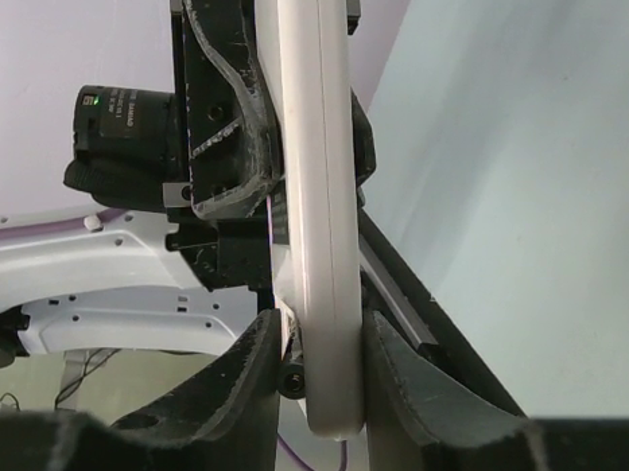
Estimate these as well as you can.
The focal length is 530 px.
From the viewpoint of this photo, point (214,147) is 20cm away.
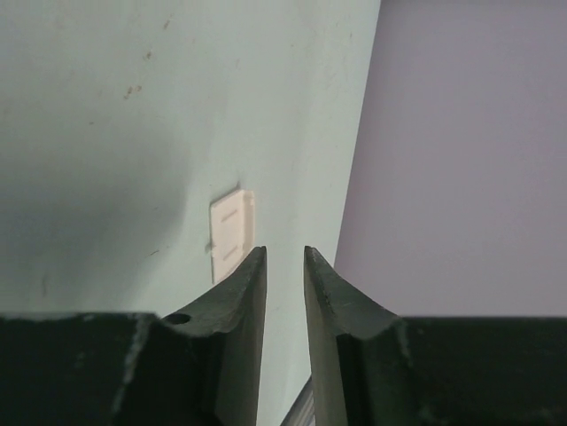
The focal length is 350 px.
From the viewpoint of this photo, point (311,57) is 28cm away.
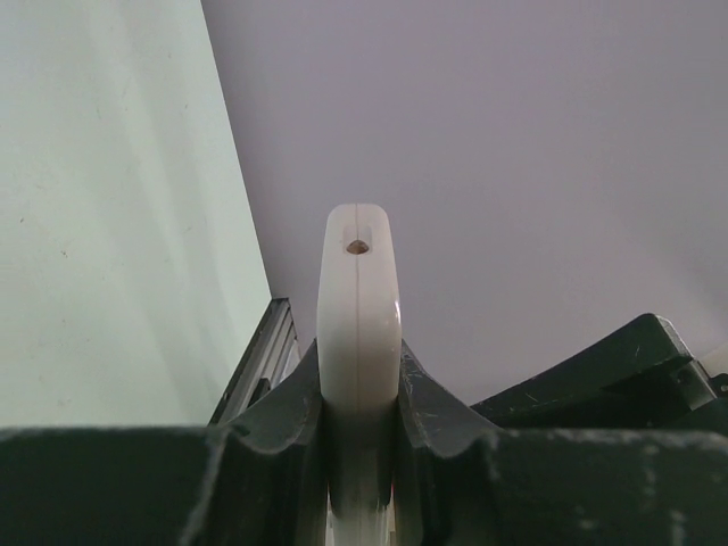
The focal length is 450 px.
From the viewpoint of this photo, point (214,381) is 46cm away.
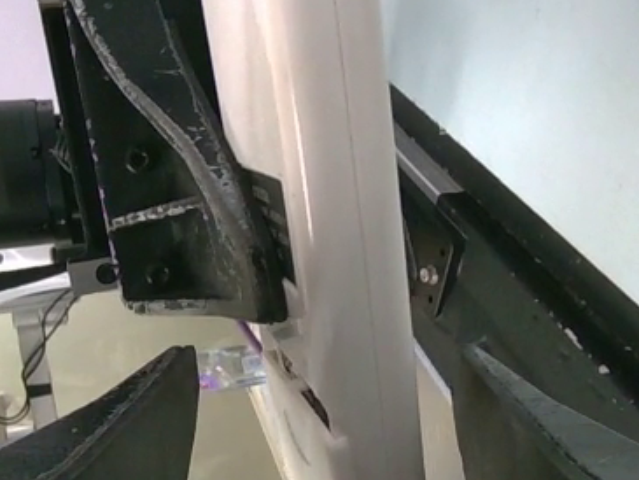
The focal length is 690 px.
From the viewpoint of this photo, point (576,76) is 34cm away.
